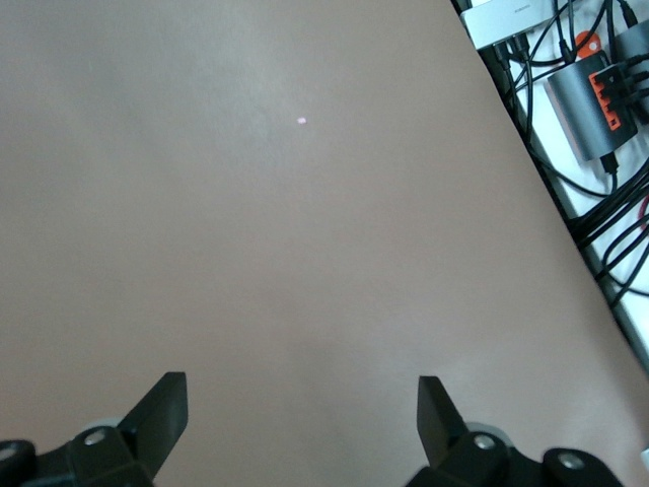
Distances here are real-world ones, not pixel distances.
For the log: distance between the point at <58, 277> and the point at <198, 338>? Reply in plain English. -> roughly 150 mm
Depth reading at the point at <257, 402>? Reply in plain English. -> The depth is 404 mm.
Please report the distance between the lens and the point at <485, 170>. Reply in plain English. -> I'd estimate 395 mm.
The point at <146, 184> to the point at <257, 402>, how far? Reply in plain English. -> They're about 246 mm apart.
